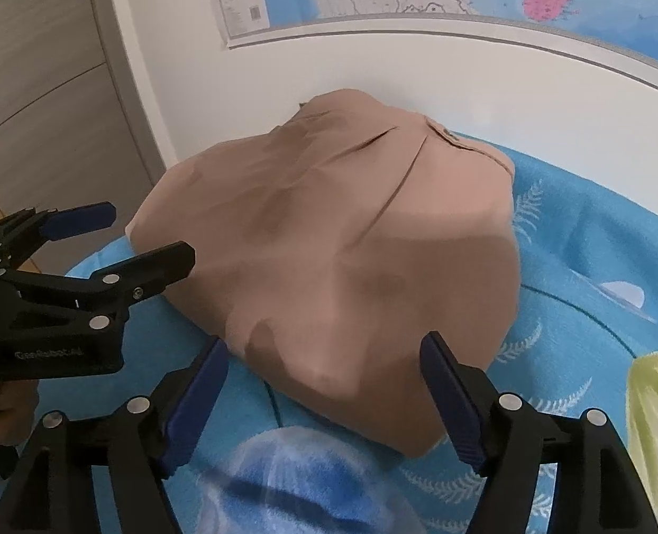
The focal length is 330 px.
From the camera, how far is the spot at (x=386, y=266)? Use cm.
14.3 centimeters

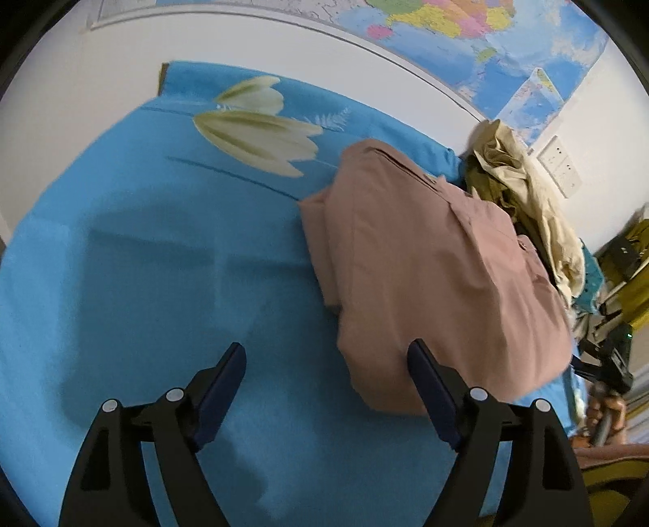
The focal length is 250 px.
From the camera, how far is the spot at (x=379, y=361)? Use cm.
11.1 centimeters

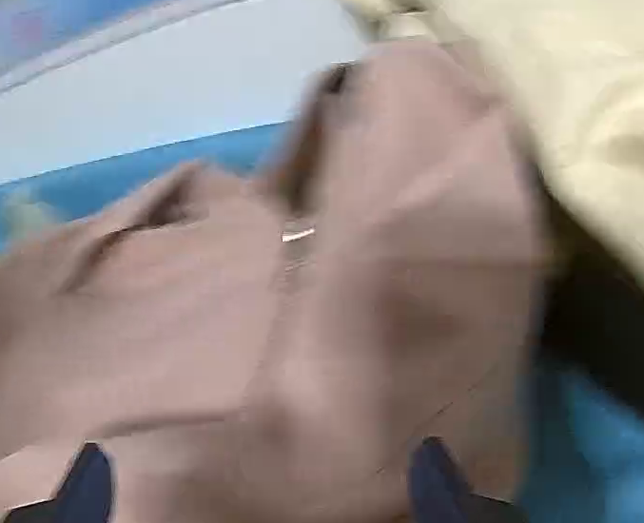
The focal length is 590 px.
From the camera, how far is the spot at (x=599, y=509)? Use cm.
17.7 centimeters

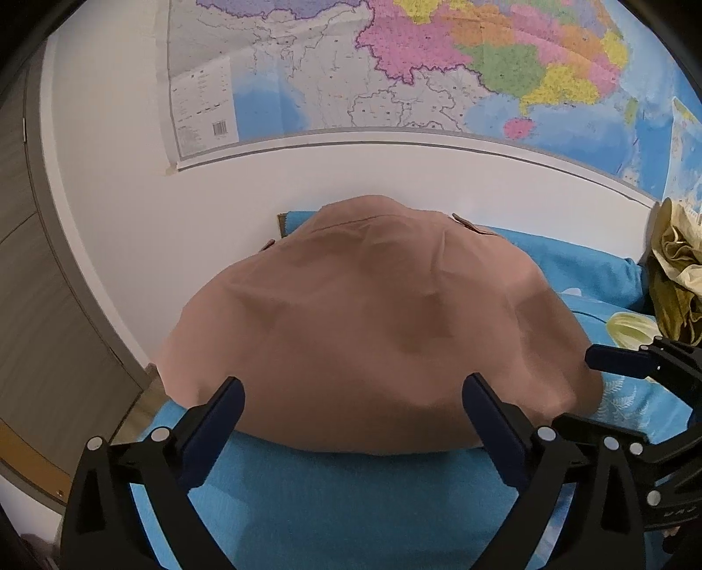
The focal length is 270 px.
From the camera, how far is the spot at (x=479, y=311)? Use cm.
16.0 centimeters

